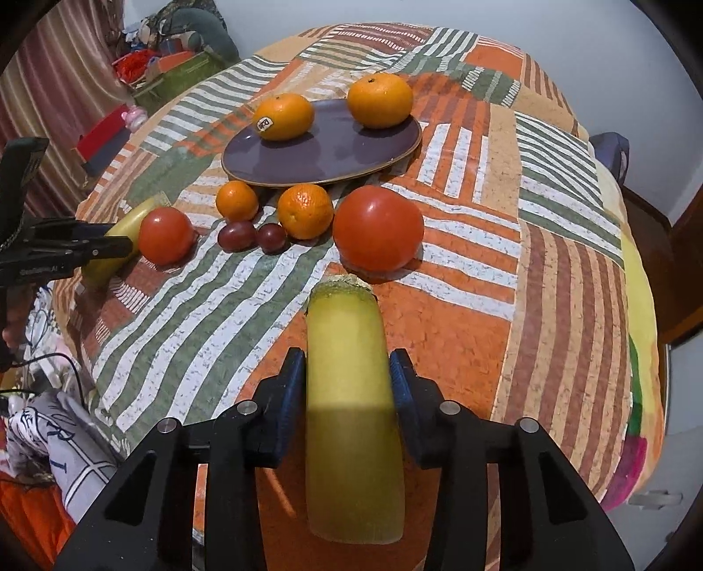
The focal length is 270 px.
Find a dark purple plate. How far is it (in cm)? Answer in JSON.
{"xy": [338, 149], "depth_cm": 23.0}
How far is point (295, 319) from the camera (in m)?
0.141
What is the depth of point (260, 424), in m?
0.072
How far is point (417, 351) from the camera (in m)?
0.131
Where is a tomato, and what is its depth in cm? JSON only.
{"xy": [377, 226], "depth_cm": 13.3}
